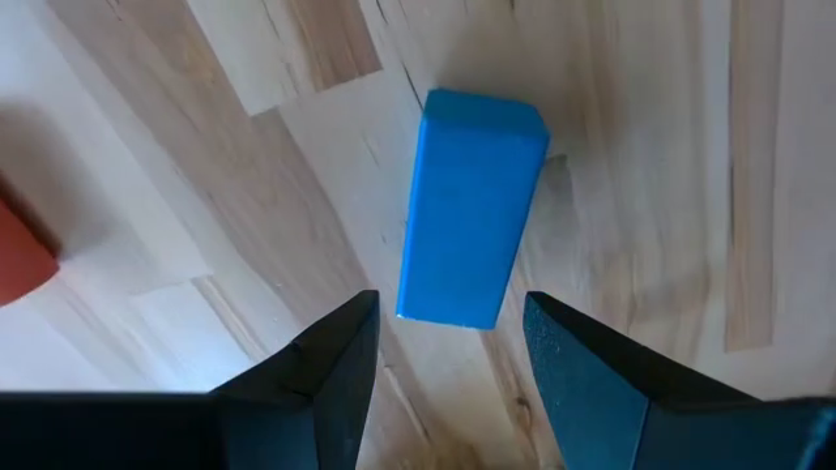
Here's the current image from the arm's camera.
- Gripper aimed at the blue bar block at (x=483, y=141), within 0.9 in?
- no
